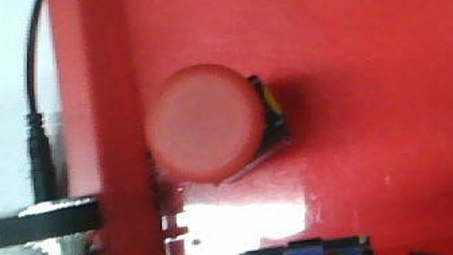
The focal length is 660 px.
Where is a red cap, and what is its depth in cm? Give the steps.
Location: (205, 116)
Edges: (147, 123), (264, 123)
Apparent size = 264 - 147 = 117 px
Real size: about 3.8 cm
Distance from the camera = focal length * real size / apparent size = 660 * 3.8 / 117 = 21.4 cm
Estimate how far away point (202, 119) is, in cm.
21.3
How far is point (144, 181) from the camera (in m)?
0.28
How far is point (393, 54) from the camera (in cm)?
28.7
